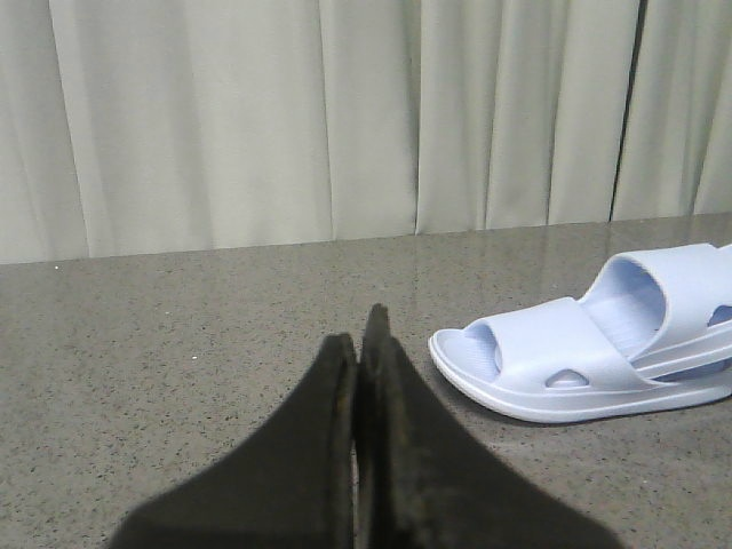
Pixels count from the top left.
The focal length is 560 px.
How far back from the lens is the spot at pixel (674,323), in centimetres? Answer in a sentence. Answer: The camera sees the spot at pixel (674,323) at a depth of 38.9 centimetres.
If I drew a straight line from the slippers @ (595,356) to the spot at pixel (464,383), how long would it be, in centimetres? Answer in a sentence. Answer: distance from the slippers @ (595,356) to the spot at pixel (464,383) is roughly 9.3 centimetres
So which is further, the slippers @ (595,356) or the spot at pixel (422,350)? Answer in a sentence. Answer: For the slippers @ (595,356) versus the spot at pixel (422,350), the deeper object is the spot at pixel (422,350).
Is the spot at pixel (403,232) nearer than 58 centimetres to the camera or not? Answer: no
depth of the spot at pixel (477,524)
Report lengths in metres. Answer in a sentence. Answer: The estimated depth of the spot at pixel (477,524) from the camera is 0.058 metres.
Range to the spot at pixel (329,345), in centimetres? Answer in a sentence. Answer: The camera sees the spot at pixel (329,345) at a depth of 11.6 centimetres.
